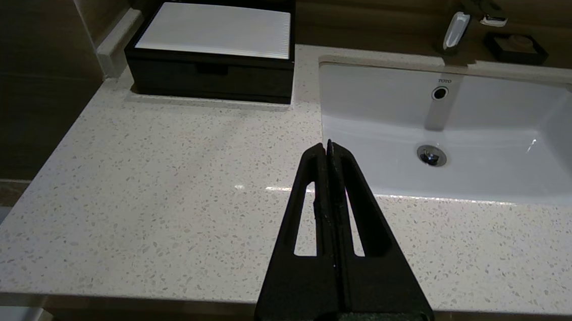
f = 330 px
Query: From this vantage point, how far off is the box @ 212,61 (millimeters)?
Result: Somewhere near 425 mm.
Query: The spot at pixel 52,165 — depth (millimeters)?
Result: About 374 mm from the camera.
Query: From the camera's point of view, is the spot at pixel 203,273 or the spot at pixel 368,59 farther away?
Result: I'd go with the spot at pixel 368,59.
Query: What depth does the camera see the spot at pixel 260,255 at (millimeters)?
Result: The depth is 312 mm.
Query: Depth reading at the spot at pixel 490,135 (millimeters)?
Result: Maybe 654 mm.
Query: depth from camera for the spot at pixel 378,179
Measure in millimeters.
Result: 574 mm from the camera.
